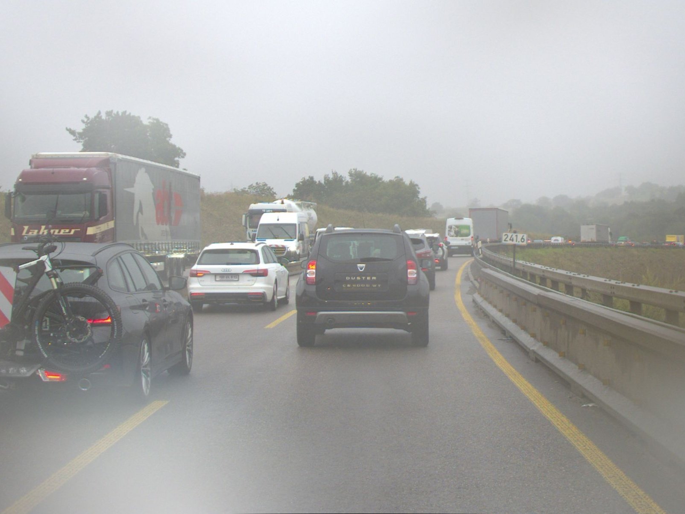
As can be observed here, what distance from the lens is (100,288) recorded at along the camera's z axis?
1124cm

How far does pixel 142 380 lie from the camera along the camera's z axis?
444 inches

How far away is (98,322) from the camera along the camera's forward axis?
11.1 m

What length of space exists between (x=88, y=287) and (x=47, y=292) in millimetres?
311

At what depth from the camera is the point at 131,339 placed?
37.1 feet

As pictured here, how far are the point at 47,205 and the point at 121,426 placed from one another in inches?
69.4

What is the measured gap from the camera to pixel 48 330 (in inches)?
451

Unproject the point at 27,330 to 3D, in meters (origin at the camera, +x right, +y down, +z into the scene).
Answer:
(-2.42, 0.56, 11.29)

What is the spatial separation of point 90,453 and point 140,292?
1.25 meters

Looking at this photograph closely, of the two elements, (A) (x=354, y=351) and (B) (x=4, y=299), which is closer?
(B) (x=4, y=299)

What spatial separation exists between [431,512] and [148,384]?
3.78m

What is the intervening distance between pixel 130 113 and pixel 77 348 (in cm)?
182

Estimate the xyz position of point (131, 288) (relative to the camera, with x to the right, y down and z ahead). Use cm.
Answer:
(-163, 24, 1133)

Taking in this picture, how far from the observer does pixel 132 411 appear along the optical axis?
36.9 ft

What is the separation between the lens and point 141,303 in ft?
37.0

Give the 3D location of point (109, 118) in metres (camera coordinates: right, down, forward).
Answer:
(-1.78, -1.05, 11.20)

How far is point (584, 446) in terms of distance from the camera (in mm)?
10430

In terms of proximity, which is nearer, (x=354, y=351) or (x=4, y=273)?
(x=4, y=273)

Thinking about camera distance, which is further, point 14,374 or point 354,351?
point 354,351

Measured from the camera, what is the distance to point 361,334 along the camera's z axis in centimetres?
1908

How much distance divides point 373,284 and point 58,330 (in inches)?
321
